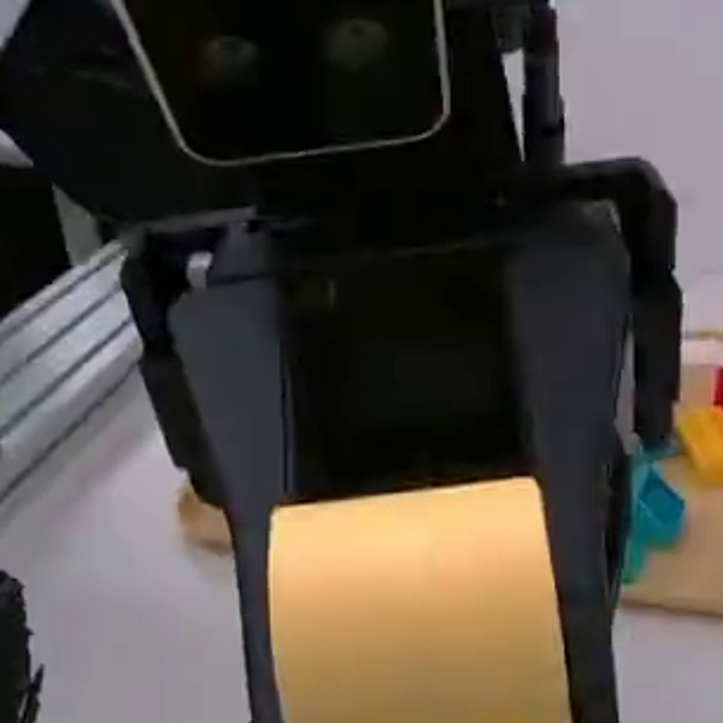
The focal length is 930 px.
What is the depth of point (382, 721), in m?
0.101
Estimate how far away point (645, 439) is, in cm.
19.5
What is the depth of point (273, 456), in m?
0.132
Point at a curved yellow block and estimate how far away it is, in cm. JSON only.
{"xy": [416, 631], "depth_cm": 10.1}
